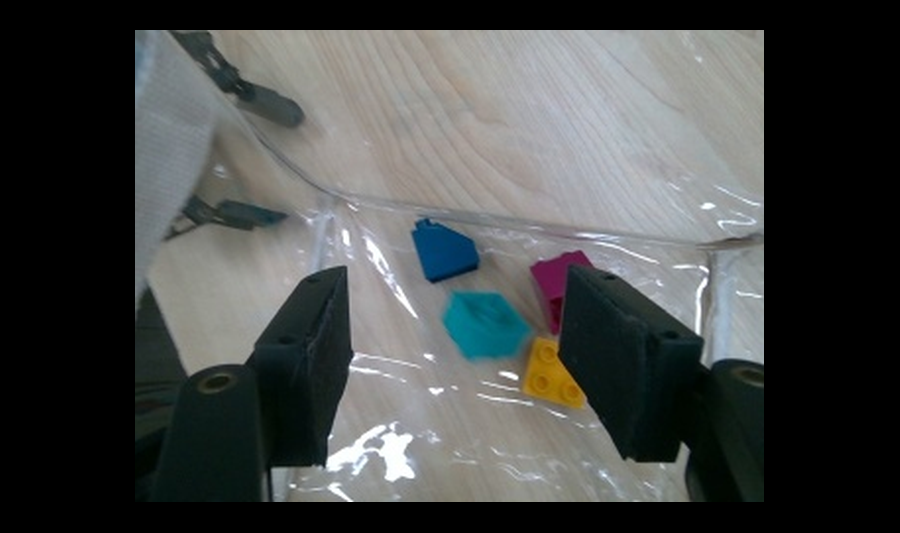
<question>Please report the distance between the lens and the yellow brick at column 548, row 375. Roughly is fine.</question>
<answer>232 mm</answer>
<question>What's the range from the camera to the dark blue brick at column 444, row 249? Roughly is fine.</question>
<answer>234 mm</answer>
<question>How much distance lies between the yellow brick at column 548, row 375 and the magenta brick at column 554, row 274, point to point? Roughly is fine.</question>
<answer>54 mm</answer>
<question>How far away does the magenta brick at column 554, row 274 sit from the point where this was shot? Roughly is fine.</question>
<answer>241 mm</answer>
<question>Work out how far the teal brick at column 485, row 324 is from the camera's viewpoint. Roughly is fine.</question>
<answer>240 mm</answer>
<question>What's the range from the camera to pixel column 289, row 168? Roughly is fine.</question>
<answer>279 mm</answer>
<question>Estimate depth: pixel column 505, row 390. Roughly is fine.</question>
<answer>254 mm</answer>
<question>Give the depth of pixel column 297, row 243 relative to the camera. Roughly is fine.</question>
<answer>271 mm</answer>
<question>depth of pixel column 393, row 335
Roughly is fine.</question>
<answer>260 mm</answer>
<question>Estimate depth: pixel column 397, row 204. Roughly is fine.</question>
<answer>271 mm</answer>
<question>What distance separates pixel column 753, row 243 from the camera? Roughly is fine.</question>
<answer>258 mm</answer>
